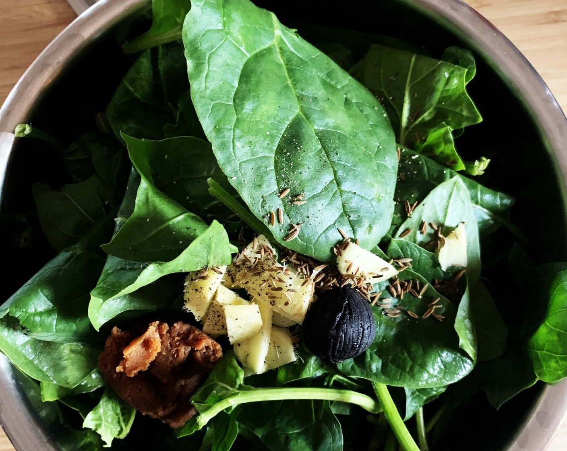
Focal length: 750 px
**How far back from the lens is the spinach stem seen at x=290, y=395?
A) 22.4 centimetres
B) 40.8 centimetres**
A

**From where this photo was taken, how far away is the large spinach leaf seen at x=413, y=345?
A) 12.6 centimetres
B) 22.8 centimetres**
B

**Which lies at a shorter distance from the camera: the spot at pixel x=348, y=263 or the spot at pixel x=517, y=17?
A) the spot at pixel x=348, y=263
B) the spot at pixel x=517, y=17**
A

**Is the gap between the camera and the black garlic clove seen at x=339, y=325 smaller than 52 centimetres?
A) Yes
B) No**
A

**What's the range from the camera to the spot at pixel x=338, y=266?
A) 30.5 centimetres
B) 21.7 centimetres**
B

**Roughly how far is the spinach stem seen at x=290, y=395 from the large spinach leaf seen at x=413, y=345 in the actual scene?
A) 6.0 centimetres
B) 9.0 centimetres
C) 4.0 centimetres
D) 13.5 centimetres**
C

